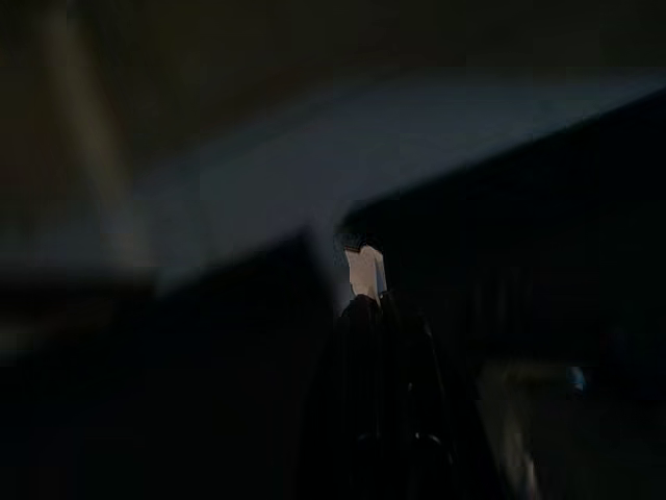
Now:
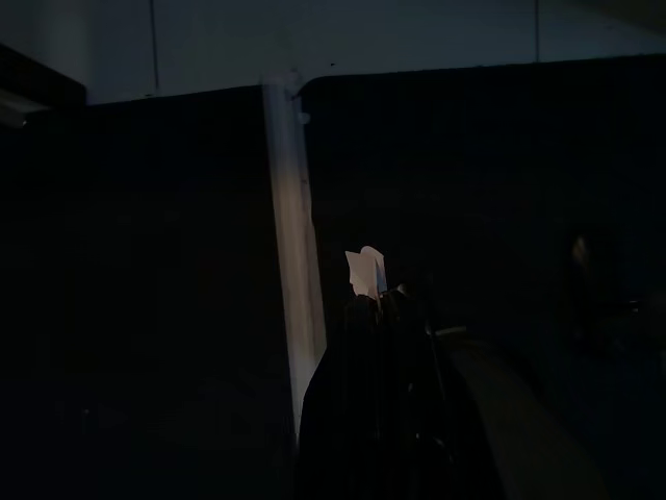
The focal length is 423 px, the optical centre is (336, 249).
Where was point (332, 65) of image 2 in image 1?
[358, 196]
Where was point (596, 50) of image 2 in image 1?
[592, 107]
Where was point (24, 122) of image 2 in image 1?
[105, 328]
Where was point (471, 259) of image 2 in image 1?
[551, 332]
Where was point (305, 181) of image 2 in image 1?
hidden
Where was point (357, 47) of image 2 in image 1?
[375, 174]
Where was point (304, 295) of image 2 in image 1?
hidden
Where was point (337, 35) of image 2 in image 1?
[355, 170]
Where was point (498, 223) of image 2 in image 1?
[564, 289]
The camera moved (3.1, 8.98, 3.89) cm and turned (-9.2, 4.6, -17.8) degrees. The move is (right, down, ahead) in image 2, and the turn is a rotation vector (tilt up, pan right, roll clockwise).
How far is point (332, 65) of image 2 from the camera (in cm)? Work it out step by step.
Same point in image 1: (358, 196)
Lens distortion: small
With the camera's turn undone = (358, 196) rotated by (9.2, -4.6, 17.8) degrees = (351, 131)
Disparity in y = 131 − 65 = 66 px
Pixels from centre = 131 − 249 = -118 px
Depth = (focal length × move down − pixels from centre × move ahead) ÷ disparity = (423 × 8.98 − (-118) × 3.89) ÷ 66 = (3798.54 − (-459.02)) ÷ 66 = 4257.56 ÷ 66 = 64.5 cm
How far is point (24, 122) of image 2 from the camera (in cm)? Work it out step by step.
Same point in image 1: (105, 328)
Lens distortion: small
With the camera's turn undone = (105, 328) rotated by (9.2, -4.6, 17.8) degrees = (57, 180)
Disparity in y = 180 − 122 = 58 px
Pixels from centre = 180 − 249 = -69 px
Depth = (focal length × move down − pixels from centre × move ahead) ÷ disparity = (423 × 8.98 − (-69) × 3.89) ÷ 58 = (3798.54 − (-268.41)) ÷ 58 = 4066.95 ÷ 58 = 70.1 cm
